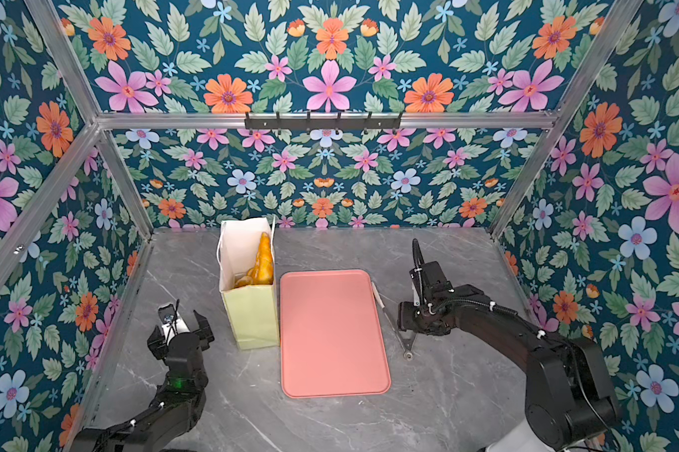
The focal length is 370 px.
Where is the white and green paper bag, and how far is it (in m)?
(252, 311), 0.834 m
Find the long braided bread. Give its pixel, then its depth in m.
(262, 272), 0.892 m
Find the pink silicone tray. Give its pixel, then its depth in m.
(333, 340), 0.972 m
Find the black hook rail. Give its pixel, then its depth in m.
(277, 124), 0.937 m
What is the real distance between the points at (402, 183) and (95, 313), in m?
0.965
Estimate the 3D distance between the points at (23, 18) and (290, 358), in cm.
93.4
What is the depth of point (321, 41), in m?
0.813
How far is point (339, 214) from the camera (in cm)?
122.6
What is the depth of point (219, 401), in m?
0.890
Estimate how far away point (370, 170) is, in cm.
109.4
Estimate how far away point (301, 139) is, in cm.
101.6
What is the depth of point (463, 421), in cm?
84.7
